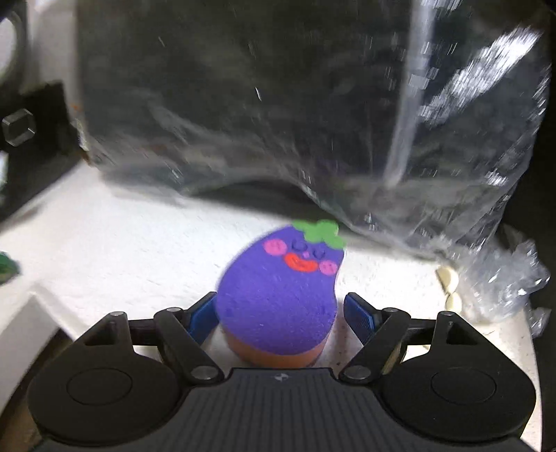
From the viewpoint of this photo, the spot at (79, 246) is 7.5 inches away.
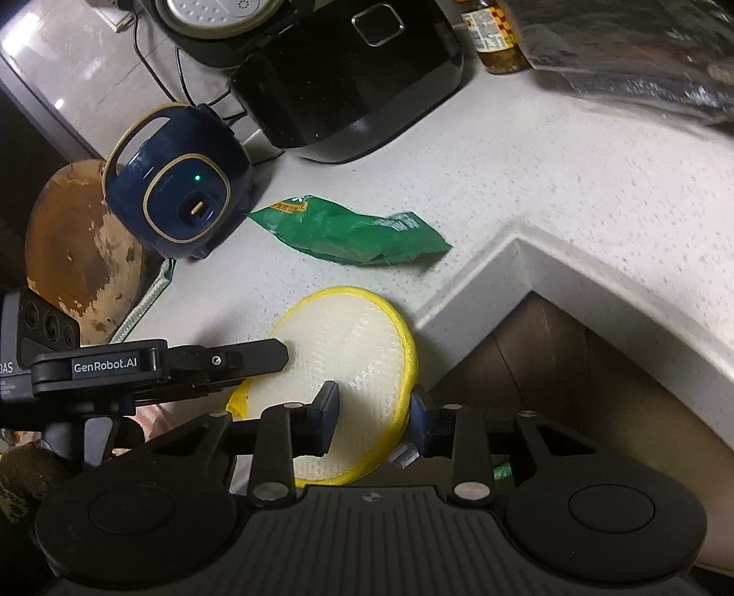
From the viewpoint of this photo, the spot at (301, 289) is 10.9 inches away.
